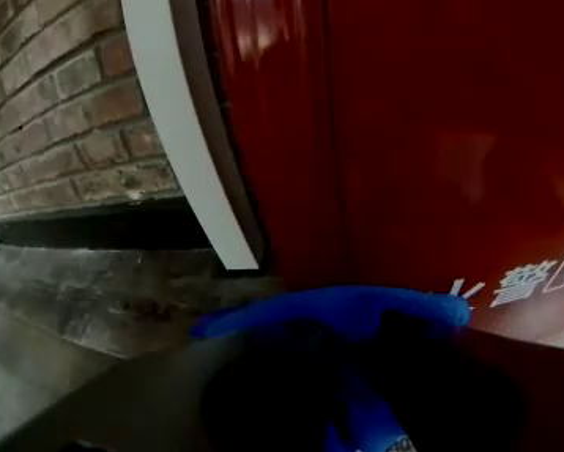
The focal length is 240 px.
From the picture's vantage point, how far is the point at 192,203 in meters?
0.304

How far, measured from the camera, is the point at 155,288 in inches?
17.00

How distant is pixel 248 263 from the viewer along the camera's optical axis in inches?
14.56

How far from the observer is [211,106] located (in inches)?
10.00

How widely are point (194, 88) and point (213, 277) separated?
0.287m

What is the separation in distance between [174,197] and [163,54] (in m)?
0.236

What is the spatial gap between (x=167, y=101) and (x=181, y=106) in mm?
15

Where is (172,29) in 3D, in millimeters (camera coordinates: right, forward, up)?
(-109, 173, 164)

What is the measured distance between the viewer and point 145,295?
1.410 feet

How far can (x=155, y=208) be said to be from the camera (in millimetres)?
396

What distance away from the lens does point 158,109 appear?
225mm

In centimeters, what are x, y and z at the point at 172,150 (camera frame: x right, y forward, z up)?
(-12.1, 25.6, 7.8)

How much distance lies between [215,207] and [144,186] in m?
0.176

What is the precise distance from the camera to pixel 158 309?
0.411 meters
